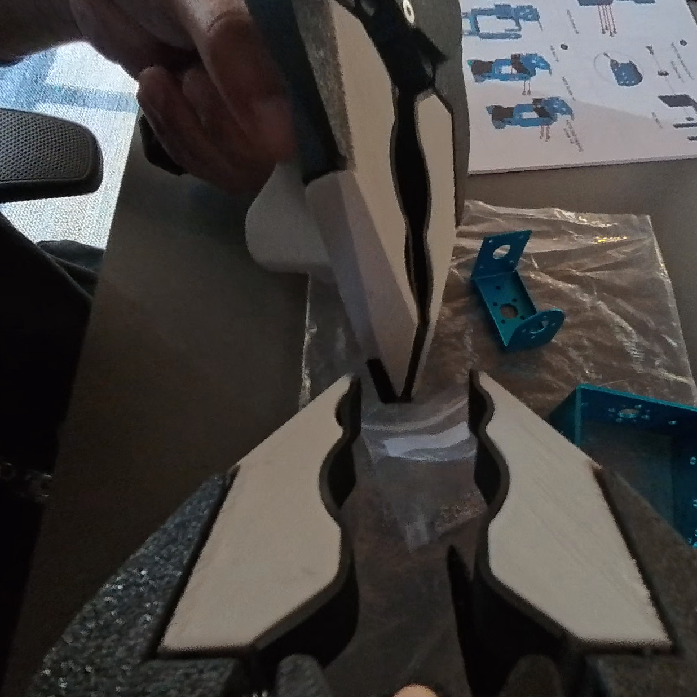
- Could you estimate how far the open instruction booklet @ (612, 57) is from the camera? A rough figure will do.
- 30 cm
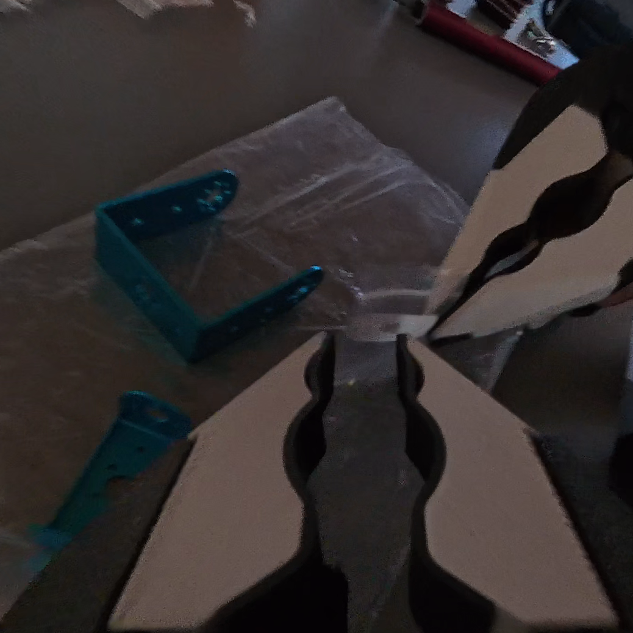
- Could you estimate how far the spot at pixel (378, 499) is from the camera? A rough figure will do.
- 18 cm
